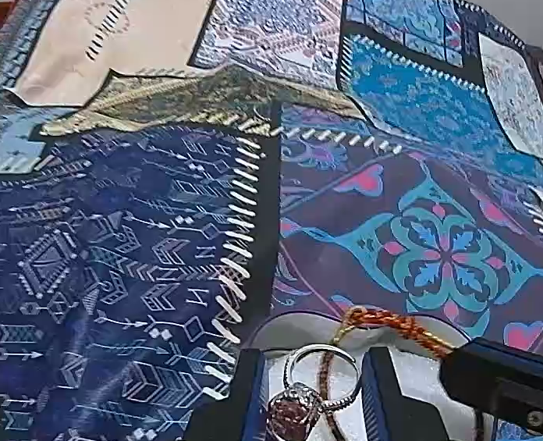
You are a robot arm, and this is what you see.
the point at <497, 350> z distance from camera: 5.3 inches
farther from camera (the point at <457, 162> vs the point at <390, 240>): the point at <457, 162>
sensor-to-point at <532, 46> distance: 55.5 inches
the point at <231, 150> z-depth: 11.2 inches
